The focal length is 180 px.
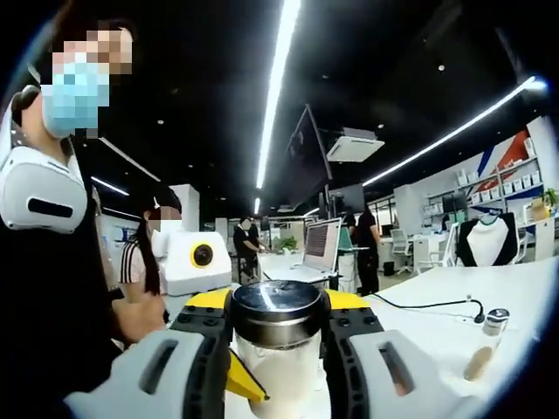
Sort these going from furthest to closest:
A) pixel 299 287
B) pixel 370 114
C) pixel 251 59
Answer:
1. pixel 370 114
2. pixel 251 59
3. pixel 299 287

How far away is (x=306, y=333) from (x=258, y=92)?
8.429 ft

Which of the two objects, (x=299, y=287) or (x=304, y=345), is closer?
(x=304, y=345)

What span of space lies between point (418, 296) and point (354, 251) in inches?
58.39

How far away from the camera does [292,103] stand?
237.0 centimetres

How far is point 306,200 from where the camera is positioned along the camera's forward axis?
3.115 ft

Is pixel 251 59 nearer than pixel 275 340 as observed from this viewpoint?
No

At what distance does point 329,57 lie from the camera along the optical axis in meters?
1.519

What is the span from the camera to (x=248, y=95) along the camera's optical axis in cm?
211.5

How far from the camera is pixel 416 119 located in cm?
232.7

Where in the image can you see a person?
[52,217]

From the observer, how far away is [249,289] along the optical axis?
10.9 cm

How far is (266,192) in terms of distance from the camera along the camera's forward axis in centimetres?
579.4

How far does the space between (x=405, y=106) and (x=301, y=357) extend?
11.169 ft

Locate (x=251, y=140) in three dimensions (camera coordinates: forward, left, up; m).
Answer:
(3.225, 0.459, 1.261)

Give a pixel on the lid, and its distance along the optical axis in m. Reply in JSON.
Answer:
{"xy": [278, 308], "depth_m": 0.085}

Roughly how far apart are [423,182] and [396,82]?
395.4 centimetres

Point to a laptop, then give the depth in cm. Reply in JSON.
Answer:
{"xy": [319, 244], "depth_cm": 90.7}

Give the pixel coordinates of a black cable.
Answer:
[428, 305]

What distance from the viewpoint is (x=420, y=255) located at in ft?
7.925

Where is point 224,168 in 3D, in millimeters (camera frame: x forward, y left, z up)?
(4224, 1244, 985)
